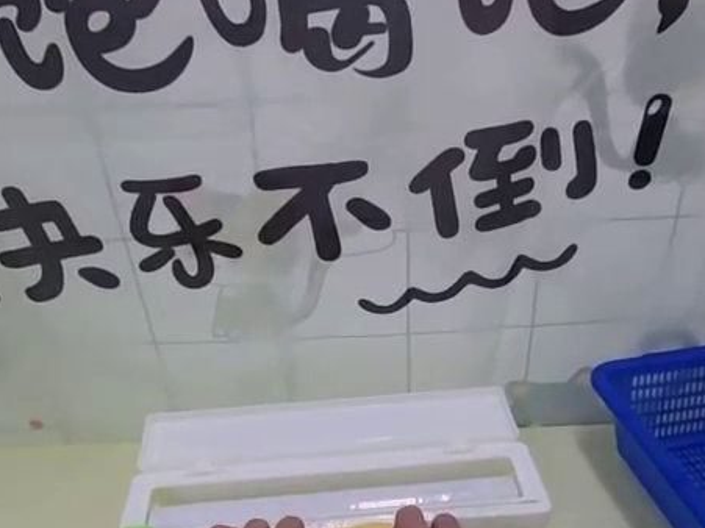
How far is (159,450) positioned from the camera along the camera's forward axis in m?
0.650

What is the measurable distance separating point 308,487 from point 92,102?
0.372 m

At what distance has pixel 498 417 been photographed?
666 millimetres

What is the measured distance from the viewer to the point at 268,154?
0.617 meters

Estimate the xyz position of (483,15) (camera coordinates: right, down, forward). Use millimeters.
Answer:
(93, -191, 555)

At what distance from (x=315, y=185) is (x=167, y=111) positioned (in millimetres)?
126

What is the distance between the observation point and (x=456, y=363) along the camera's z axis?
732 mm

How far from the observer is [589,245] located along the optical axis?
0.668 m

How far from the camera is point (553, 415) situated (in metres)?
0.764

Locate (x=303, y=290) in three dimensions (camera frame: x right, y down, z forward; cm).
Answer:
(-4.4, 2.7, 68.1)

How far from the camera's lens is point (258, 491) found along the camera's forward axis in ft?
2.008

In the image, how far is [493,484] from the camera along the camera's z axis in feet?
1.983

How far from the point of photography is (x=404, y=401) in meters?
0.693

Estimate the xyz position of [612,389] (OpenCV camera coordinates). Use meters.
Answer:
(0.242, 0.128, 0.672)
